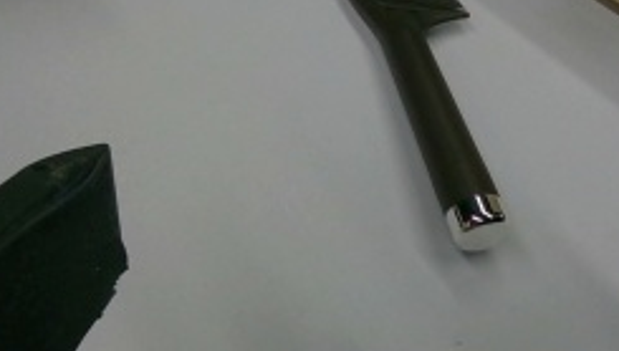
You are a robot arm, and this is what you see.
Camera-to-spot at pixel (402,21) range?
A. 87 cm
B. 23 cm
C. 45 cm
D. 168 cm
B.
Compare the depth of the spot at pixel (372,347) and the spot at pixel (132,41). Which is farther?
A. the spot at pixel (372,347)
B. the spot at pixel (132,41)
B.
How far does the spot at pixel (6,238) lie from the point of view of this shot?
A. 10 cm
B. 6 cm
B.
